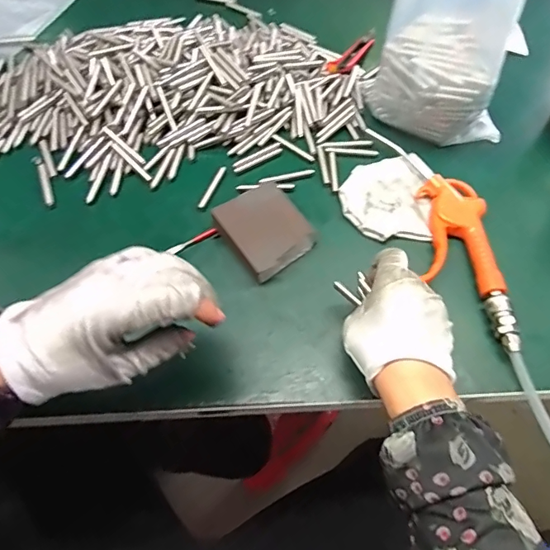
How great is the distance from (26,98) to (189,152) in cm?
20.5

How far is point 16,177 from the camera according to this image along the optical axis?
1.701 ft

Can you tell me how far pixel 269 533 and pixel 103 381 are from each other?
324 millimetres

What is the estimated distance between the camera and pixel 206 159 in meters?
0.519

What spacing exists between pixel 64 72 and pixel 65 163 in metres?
0.123

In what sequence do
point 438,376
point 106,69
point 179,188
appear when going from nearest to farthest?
point 438,376
point 179,188
point 106,69

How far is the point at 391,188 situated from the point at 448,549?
0.324 metres

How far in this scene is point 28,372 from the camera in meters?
0.291

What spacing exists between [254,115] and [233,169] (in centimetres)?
7.2

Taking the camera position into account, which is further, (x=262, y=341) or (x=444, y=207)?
(x=444, y=207)

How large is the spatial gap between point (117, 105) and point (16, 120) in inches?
4.48

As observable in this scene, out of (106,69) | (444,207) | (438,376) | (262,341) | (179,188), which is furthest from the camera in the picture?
(106,69)

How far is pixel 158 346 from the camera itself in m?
0.312

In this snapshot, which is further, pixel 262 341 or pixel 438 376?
pixel 262 341

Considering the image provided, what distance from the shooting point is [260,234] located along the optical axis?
429 mm

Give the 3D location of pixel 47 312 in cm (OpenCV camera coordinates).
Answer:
(-13.1, 2.0, 29.5)

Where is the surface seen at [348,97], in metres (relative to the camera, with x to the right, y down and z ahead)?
(0.091, -0.221, 0.551)

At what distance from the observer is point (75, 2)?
0.696 meters

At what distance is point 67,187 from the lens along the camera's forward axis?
50.9 cm

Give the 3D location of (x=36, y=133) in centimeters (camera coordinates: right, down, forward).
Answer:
(-26.1, -16.0, 54.6)

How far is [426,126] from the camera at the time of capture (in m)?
0.490

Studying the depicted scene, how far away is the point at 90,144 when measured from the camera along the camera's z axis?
523 mm
